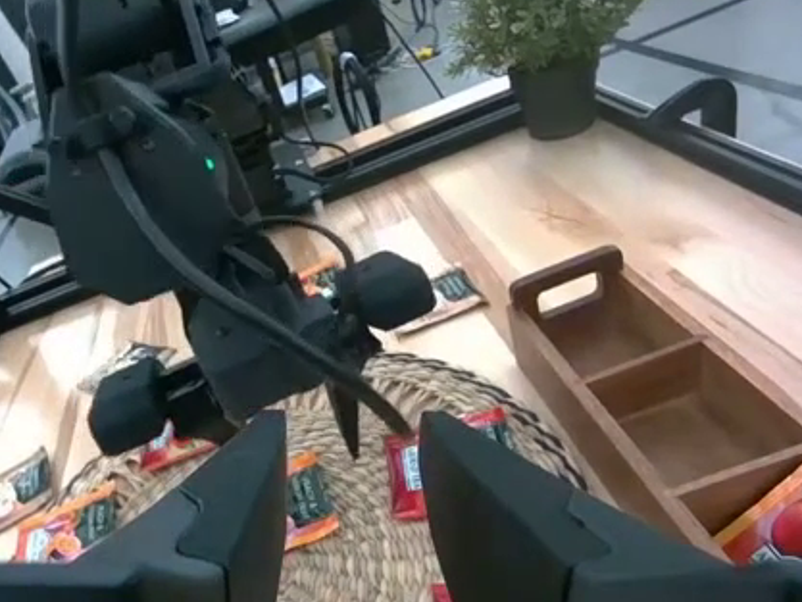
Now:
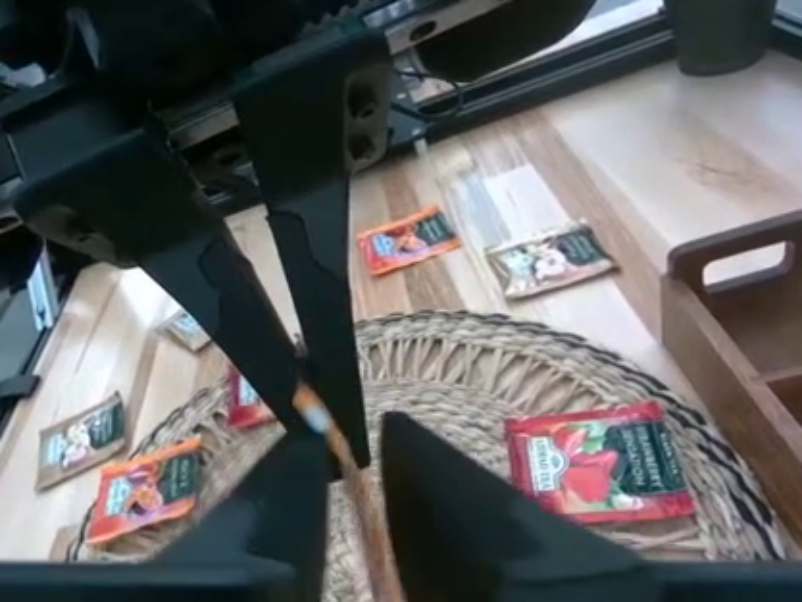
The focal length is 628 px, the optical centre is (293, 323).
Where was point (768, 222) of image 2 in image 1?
[579, 257]
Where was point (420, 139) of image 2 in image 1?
[317, 199]
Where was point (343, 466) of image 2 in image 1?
moved
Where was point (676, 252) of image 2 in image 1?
[514, 286]
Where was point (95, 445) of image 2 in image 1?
[22, 499]
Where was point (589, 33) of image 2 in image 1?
[453, 106]
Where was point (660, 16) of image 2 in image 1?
[509, 92]
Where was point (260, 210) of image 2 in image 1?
hidden
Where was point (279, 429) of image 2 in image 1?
[197, 466]
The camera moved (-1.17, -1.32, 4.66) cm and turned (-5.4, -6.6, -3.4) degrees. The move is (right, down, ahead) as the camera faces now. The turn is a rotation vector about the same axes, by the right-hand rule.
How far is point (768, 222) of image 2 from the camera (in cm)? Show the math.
Same point in image 1: (579, 257)
Lens distortion: small
Corrected for the turn = (579, 257) rotated by (5.4, 6.6, 3.4) degrees = (682, 211)
Shift in x = 682 - 768 = -86 px
Pixels from centre = 682 - 293 = 389 px
Depth = (focal length * move right - pixels from centre * move ahead) / shift = (628 * (-1.17) - 389 * 4.66) / (-86) = (-734.76 - 1812.74) / (-86) = -2547.5 / (-86) = 29.6 cm
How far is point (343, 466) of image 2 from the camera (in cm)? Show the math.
Same point in image 1: it moved, so can't triangulate
Depth ≈ 12.1 cm
